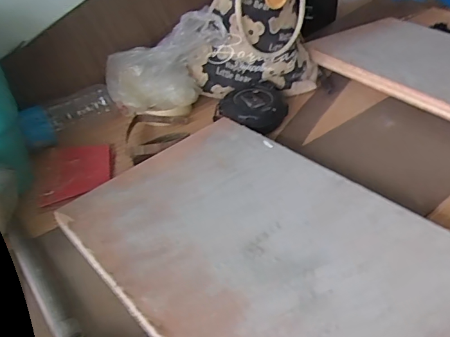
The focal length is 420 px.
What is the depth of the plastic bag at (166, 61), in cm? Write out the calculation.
Endpoints: (110, 98), (227, 34)
Real size ≈ 18.4 cm
Size in pixels = √((227 - 110)² + (98 - 34)²) = 133 px
Distance = focal length · real size / size in pixels = 420 · 18.4 / 133 = 58.1 cm
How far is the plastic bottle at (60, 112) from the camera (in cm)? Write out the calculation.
Endpoints: (22, 133), (112, 101)
Real size ≈ 13.3 cm
Size in pixels = √((112 - 22)² + (133 - 101)²) = 96 px
Distance = focal length · real size / size in pixels = 420 · 13.3 / 96 = 58.2 cm
